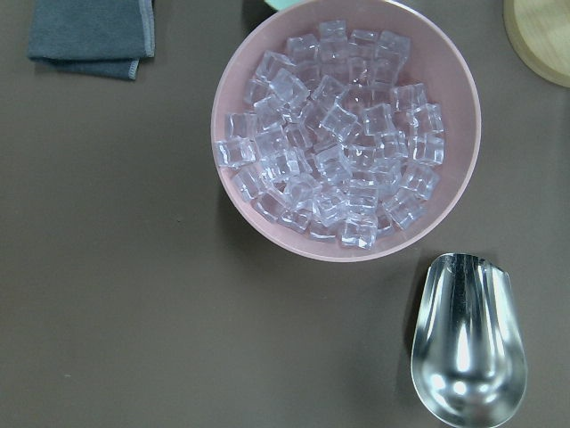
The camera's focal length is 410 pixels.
how far away is pixel (x=260, y=309) from the camera in this shot
Use centimetres. Roughly is fine. Don't use digits. Forty-one centimetres.
what depth is pixel (x=24, y=293) at
Use centimetres. Roughly is fine. Don't use digits. Forty-four centimetres.
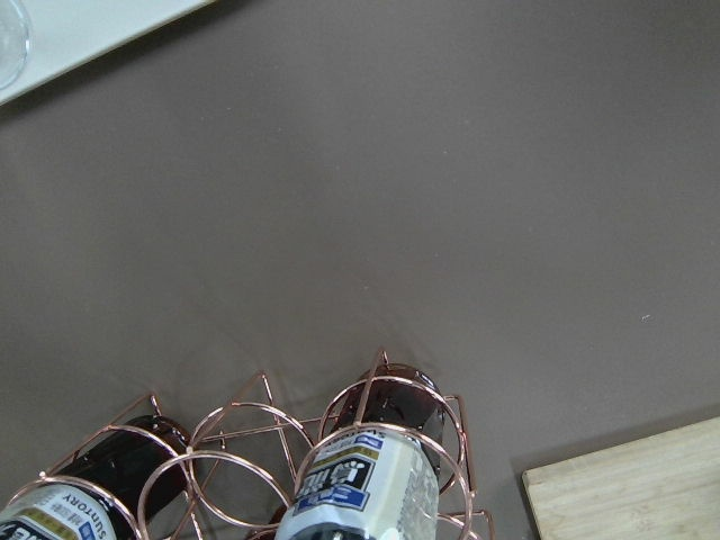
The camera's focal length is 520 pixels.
how far away is pixel (x=268, y=324) from the camera in this shot
Use centimetres. Roughly is fine. Don't use digits. Thirty-seven centimetres.
what depth is pixel (x=342, y=497) at
Use centimetres. Roughly is fine. Don't use digits. Twenty centimetres.
